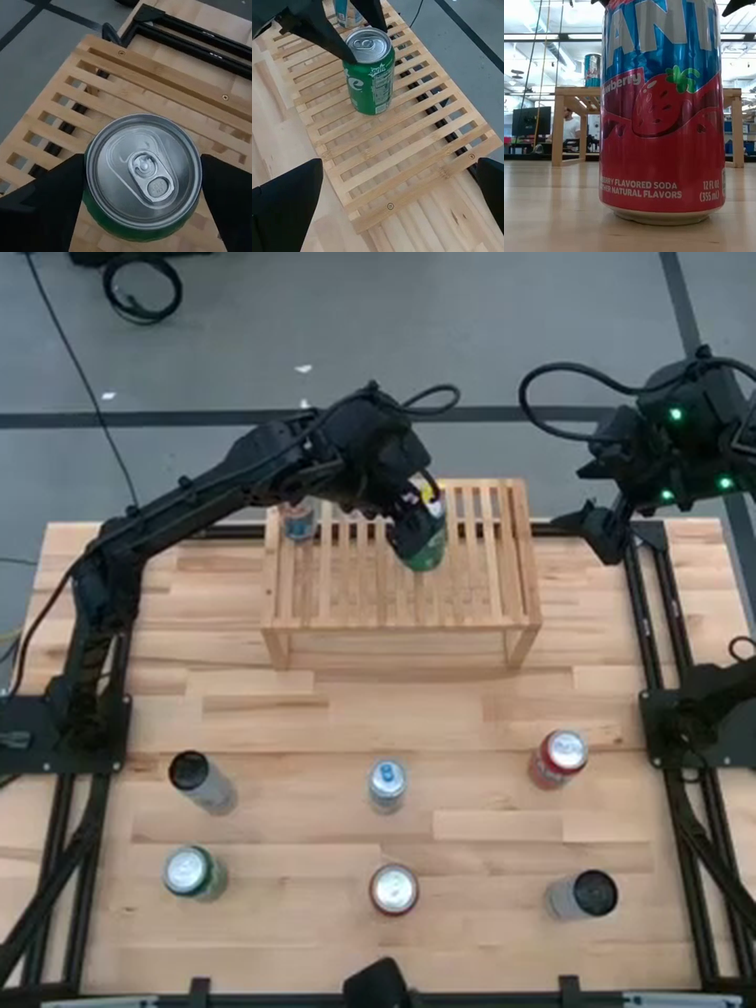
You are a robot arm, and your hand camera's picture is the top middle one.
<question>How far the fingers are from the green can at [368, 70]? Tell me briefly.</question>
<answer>Right now, the green can at [368, 70] is 0.177 m from the gripper tips.</answer>
